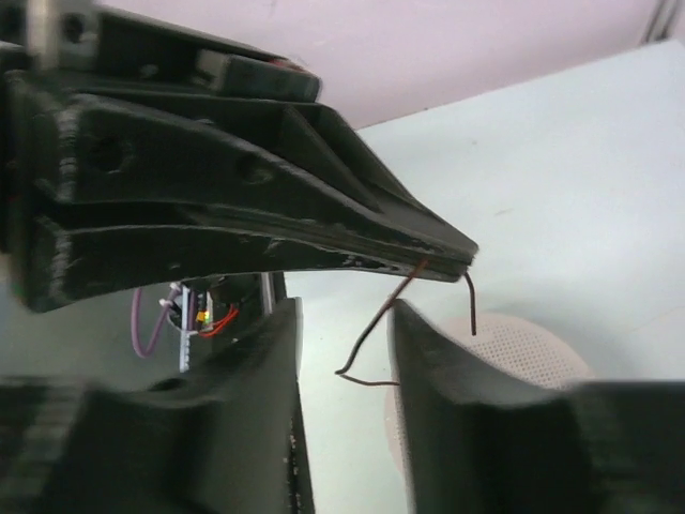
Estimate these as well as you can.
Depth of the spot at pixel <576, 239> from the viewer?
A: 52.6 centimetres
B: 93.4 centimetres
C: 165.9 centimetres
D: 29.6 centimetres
A
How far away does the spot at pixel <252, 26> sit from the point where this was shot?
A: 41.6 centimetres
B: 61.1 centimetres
B
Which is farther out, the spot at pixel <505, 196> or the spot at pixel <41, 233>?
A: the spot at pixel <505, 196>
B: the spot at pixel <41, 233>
A
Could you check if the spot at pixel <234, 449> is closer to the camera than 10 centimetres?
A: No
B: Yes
B
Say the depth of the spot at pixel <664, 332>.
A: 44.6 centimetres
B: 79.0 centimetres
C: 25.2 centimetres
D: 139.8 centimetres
A
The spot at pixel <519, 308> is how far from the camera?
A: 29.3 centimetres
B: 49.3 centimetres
B
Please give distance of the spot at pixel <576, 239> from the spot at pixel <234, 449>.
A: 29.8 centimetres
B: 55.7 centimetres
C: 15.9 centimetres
B
